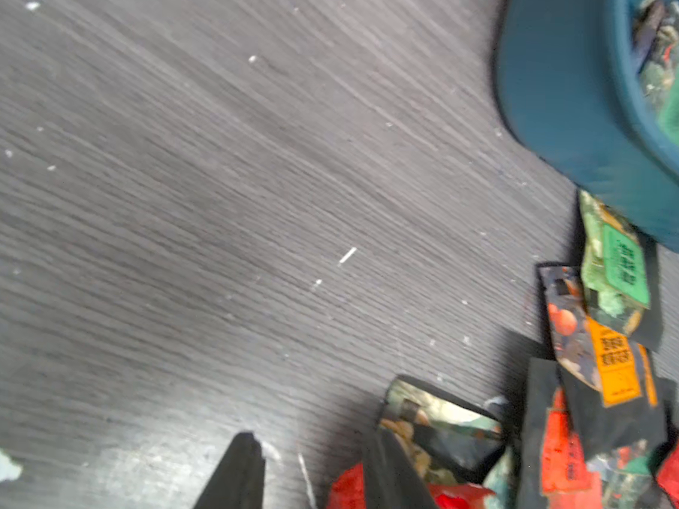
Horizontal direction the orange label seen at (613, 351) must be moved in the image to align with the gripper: left.
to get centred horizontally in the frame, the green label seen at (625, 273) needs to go left.
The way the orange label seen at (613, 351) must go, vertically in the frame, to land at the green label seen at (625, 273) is up.
